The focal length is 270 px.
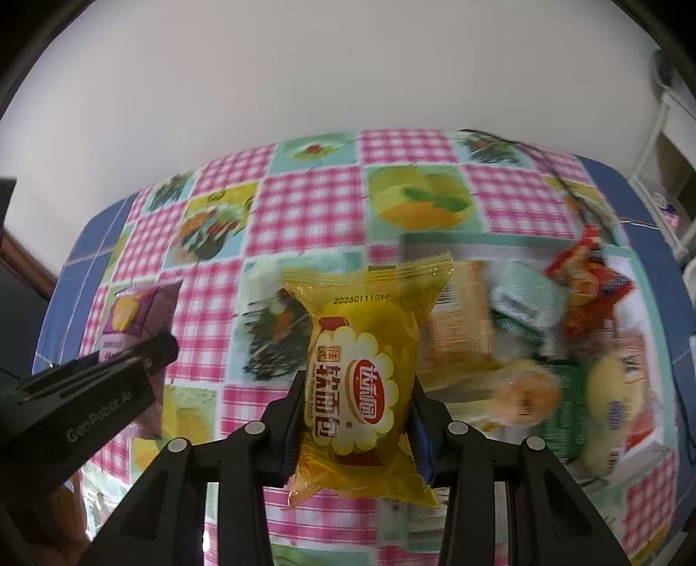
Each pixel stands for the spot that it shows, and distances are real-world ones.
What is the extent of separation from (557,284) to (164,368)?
0.919ft

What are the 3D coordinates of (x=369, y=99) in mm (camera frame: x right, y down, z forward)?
(24, -291, 293)

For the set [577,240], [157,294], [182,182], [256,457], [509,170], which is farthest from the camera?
[182,182]

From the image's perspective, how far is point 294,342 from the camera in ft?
0.691

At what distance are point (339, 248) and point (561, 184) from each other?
0.324 meters

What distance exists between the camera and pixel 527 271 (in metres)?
0.183

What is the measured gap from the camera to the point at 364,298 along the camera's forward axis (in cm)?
10.0

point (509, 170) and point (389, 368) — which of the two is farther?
point (509, 170)

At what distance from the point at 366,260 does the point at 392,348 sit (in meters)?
0.157

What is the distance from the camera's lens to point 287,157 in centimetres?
31.7

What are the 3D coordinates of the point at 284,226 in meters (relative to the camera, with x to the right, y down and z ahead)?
(-0.070, -0.083, 0.263)

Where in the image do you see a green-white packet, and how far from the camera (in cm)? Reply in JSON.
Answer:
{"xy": [526, 301], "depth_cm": 16.9}

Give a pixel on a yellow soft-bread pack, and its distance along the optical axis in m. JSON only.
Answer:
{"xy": [363, 370], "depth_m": 0.084}

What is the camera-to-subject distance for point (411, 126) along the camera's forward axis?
0.326 metres

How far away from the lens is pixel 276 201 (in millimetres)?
281

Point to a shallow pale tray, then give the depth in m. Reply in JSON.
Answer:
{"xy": [435, 242], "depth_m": 0.212}

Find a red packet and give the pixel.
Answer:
(587, 279)

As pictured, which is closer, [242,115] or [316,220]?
[316,220]

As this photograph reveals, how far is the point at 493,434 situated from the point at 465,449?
4.40 inches

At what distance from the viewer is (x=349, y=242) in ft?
0.802

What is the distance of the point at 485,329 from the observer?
15.2cm

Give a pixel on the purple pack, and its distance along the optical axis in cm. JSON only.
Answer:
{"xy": [130, 322], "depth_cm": 11.1}
